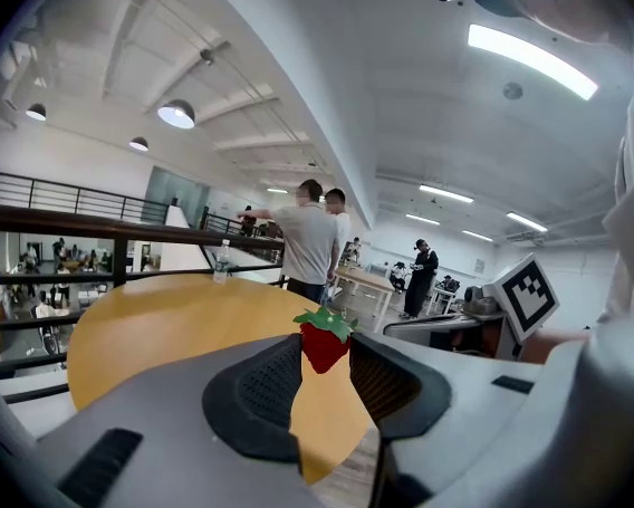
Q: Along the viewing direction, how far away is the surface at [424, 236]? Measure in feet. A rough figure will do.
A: 18
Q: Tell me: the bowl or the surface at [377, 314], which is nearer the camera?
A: no bowl visible
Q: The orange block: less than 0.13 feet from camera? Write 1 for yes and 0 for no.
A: not found
